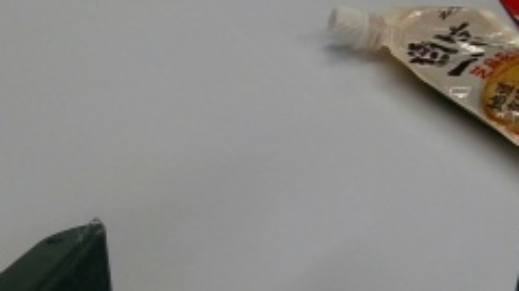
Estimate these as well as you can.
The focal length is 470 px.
Facing the same way as the lens, would the white cap at (x=352, y=29) be off to your right or left? right
To bring the white cap at (x=352, y=29) to the middle of the view, should the viewport pan right or left? right
